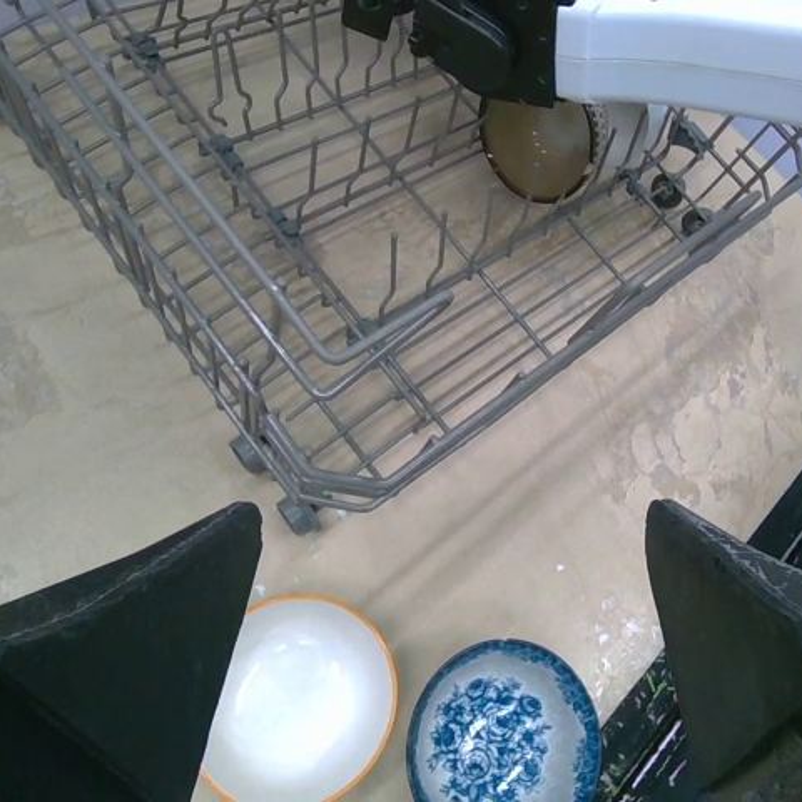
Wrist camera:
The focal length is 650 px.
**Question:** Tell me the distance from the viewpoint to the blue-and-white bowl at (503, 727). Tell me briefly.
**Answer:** It's about 422 millimeters away.

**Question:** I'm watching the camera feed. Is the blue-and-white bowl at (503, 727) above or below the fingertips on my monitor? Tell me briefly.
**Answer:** The blue-and-white bowl at (503, 727) appears below the fingertips in the image.

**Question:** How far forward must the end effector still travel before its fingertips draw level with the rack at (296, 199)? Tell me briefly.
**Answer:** Roughly 391 millimeters ahead of the tips.

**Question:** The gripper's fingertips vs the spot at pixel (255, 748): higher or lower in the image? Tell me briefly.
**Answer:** In the image, the gripper's fingertips appear higher than the spot at pixel (255, 748).

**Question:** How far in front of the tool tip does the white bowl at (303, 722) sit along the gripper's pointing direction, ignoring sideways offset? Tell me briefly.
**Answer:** The white bowl at (303, 722): 40 millimeters.

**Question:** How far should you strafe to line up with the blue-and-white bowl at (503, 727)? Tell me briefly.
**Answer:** For the blue-and-white bowl at (503, 727): 19 millimeters to the right.

